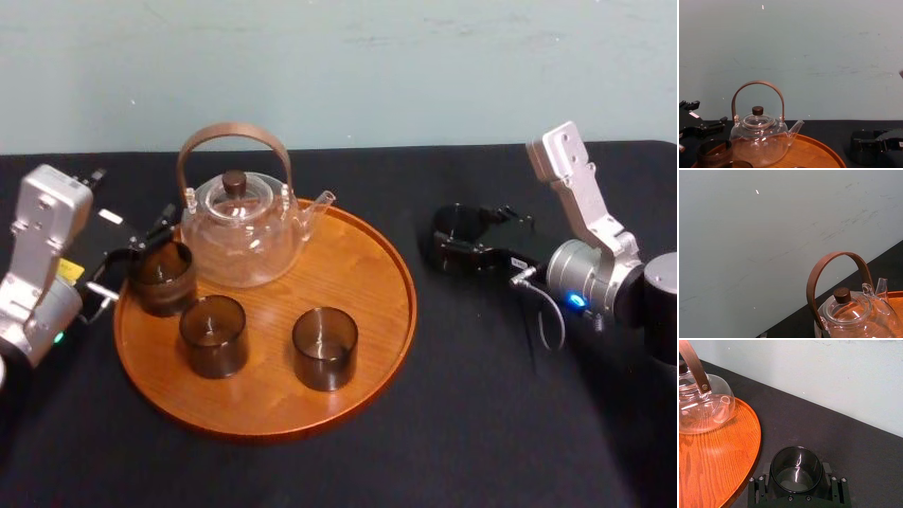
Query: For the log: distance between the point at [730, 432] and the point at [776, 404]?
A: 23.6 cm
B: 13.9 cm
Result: B
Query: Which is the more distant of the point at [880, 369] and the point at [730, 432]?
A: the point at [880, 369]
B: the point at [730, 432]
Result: B
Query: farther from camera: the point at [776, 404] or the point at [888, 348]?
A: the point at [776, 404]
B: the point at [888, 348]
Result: A
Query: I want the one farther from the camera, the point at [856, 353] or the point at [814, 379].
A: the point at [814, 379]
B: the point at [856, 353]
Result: A
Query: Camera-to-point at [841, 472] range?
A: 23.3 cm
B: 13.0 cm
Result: A
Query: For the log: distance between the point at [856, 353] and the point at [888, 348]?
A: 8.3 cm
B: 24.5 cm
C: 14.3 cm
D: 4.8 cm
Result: D
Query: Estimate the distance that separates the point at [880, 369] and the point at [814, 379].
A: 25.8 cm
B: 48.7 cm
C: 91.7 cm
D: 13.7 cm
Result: D
